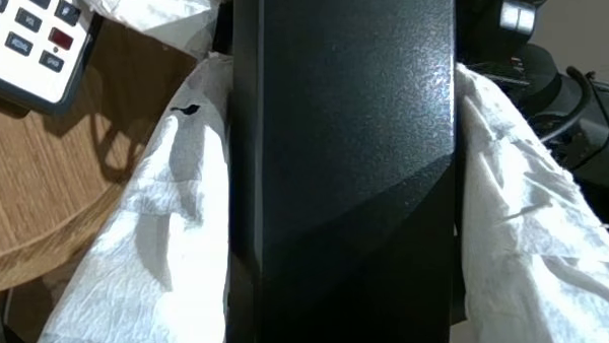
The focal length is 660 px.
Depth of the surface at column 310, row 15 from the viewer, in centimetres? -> 10 cm
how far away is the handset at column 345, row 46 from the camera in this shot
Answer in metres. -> 0.10 m
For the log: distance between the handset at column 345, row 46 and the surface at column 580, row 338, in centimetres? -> 5 cm
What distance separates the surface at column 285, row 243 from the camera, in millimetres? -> 96 mm
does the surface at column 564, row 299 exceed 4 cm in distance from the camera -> yes
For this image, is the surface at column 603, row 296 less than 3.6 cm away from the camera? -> no
